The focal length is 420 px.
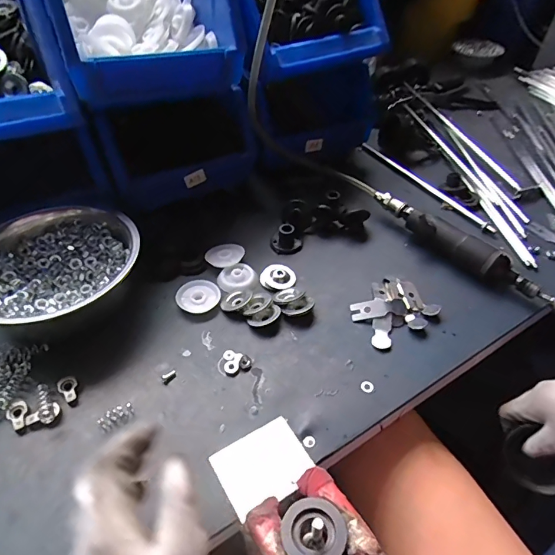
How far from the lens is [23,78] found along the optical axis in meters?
0.518

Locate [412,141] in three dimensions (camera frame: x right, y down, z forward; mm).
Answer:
(241, -242, 752)

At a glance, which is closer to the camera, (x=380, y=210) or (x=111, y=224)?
(x=111, y=224)

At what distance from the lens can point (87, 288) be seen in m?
0.473

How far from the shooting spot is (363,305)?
0.479 metres

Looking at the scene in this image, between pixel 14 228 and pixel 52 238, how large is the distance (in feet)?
0.198

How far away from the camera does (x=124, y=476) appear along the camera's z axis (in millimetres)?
251

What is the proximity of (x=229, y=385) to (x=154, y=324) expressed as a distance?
11.7 cm

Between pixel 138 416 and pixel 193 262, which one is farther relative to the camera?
pixel 193 262

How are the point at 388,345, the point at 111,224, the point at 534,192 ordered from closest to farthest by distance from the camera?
the point at 388,345, the point at 111,224, the point at 534,192

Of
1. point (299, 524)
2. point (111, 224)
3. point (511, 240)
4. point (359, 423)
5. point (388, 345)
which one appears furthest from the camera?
point (511, 240)

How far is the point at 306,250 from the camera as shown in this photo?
559mm

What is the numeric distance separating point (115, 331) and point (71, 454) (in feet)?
0.430

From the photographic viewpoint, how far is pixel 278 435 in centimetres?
37.6

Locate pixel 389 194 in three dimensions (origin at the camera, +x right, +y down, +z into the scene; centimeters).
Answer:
(15.5, -11.5, 58.5)

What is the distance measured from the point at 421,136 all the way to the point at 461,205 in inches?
7.78

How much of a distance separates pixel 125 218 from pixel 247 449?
29.0cm

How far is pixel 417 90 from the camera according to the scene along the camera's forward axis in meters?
0.866

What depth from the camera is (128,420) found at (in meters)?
0.390

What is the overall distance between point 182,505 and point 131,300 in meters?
0.285

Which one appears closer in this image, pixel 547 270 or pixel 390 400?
pixel 390 400

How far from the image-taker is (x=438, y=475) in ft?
1.330

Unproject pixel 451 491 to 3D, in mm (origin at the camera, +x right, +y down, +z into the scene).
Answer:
(164, 202, 398)
